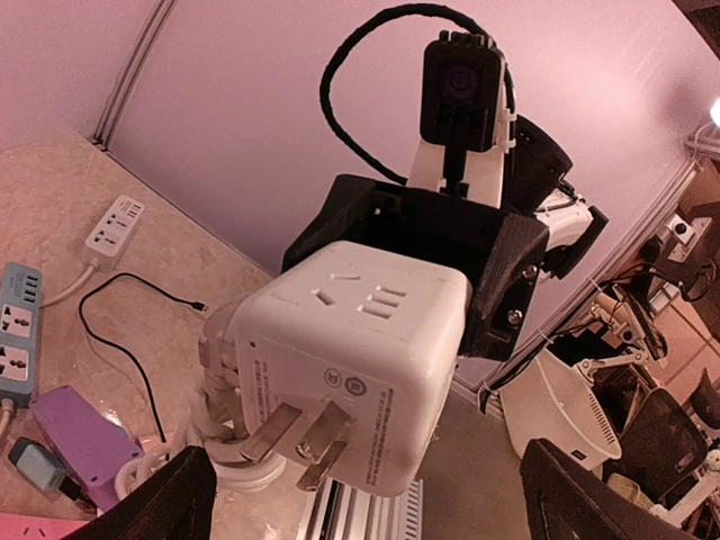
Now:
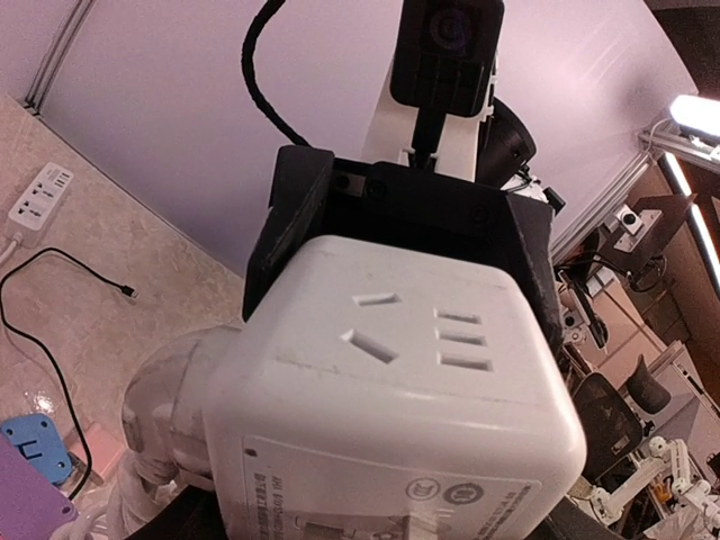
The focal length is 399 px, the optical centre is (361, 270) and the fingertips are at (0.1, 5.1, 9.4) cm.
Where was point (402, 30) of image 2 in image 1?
[424, 84]
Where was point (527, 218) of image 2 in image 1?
[512, 234]
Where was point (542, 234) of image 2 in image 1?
[520, 247]
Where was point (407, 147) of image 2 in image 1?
[441, 177]
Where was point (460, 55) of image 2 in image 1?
[469, 103]
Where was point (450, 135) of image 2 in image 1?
[474, 166]
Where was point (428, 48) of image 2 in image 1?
[443, 98]
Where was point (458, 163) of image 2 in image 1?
[483, 188]
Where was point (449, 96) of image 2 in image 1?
[463, 136]
